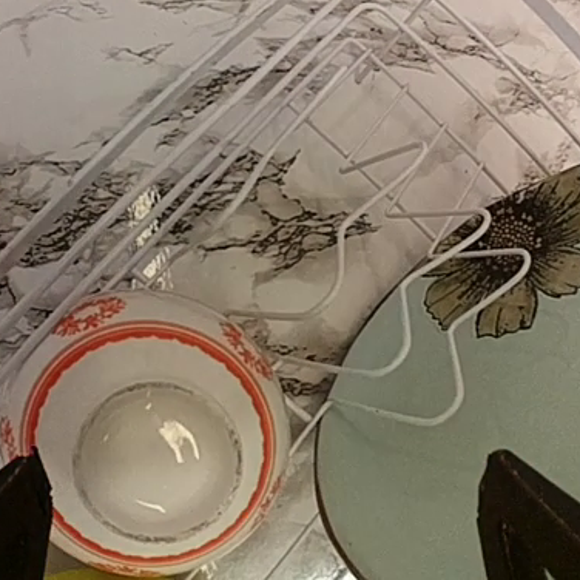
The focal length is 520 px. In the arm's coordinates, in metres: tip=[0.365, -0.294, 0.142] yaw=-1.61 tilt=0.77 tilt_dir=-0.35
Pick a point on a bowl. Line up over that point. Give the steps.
Bowl: at (150, 409)
Spot straight below the gripper: (215, 455)
Error right in the picture: about -0.019 m
Error up in the picture: about 0.013 m
Picture right, in the arm's axes = (cos(yaw), sin(yaw)) = (cos(-1.61), sin(-1.61)) = (-0.039, -0.999)
Picture up, in the arm's axes = (-sin(yaw), cos(yaw)) = (0.999, -0.039)
Move = error right * picture right + error up * picture up = -0.019 * (-0.039, -0.999) + 0.013 * (0.999, -0.039) = (0.014, 0.018) m
Target = tip + move = (0.365, -0.294) + (0.014, 0.018) = (0.379, -0.276) m
Distance to move = sqrt(0.014^2 + 0.018^2) = 0.023 m
Lined up already (within 0.02 m)? 0.023 >= 0.02, so no
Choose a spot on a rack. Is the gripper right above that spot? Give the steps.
Rack: at (343, 23)
Spot straight below the gripper: (215, 455)
Error right in the picture: about 0.094 m
Error up in the picture: about 0.228 m
Picture right, in the arm's axes = (cos(yaw), sin(yaw)) = (cos(-1.61), sin(-1.61)) = (-0.039, -0.999)
Picture up, in the arm's axes = (-sin(yaw), cos(yaw)) = (0.999, -0.039)
Move = error right * picture right + error up * picture up = 0.094 * (-0.039, -0.999) + 0.228 * (0.999, -0.039) = (0.224, -0.103) m
Target = tip + move = (0.365, -0.294) + (0.224, -0.103) = (0.589, -0.397) m
Distance to move = sqrt(0.224^2 + (-0.103)^2) = 0.247 m
Lined up (within 0.02 m)? 0.247 >= 0.02, so no
